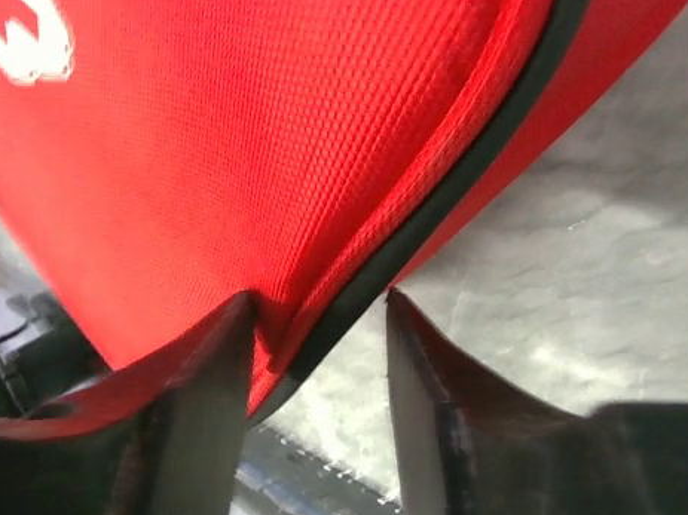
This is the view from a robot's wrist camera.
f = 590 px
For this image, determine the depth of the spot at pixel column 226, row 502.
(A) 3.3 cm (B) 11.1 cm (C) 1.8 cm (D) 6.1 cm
B
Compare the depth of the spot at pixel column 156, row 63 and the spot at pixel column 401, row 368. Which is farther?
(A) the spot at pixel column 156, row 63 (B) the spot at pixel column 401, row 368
A
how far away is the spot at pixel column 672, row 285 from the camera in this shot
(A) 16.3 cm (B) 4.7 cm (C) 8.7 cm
A
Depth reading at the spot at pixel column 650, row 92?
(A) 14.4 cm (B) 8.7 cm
A
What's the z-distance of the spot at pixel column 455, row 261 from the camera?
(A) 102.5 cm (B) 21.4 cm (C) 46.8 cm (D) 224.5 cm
B
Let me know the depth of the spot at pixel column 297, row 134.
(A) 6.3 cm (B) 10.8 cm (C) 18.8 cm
B
